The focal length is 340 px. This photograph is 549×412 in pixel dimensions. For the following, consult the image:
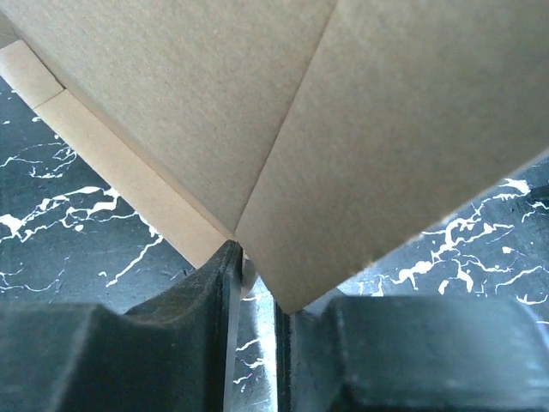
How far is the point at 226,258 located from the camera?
0.388 ft

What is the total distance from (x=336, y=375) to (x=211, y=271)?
7.5 cm

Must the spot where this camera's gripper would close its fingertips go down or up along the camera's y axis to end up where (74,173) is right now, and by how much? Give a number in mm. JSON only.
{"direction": "up", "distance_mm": 41}

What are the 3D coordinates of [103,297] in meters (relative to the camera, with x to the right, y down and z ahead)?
(-0.104, 0.054, 0.203)

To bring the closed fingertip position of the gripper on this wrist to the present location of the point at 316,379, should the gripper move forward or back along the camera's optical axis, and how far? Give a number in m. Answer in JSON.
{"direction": "back", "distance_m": 0.102}

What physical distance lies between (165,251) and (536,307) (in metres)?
0.271

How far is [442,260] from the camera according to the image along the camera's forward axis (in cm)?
25.0

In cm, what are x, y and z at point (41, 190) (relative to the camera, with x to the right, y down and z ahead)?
(-15.4, -1.2, 22.1)

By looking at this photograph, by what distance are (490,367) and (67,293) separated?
0.226 meters

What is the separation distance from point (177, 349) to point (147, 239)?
0.599 ft

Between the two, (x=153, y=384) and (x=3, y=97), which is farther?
(x=3, y=97)

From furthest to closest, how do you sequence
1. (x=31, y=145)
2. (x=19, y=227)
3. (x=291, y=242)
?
(x=31, y=145), (x=19, y=227), (x=291, y=242)

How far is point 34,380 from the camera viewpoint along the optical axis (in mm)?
30

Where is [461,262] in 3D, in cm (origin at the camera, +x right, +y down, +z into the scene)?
(14.1, 4.0, 25.2)

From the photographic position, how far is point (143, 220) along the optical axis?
0.224m

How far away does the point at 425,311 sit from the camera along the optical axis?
0.110ft

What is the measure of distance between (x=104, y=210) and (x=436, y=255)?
0.238m

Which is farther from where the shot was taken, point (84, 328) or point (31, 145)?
point (31, 145)

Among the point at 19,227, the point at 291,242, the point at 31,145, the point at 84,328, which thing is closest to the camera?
the point at 84,328

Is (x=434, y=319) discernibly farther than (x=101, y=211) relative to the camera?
No

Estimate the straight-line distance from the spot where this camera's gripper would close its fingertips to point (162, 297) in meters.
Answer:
0.068

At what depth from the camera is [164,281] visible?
213 millimetres

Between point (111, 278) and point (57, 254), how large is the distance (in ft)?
0.122

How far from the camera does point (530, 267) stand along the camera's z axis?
0.853 feet

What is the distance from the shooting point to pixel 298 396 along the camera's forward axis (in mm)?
69

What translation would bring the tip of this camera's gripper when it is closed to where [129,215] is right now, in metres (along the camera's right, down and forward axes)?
(-0.089, -0.012, 0.075)

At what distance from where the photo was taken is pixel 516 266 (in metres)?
0.258
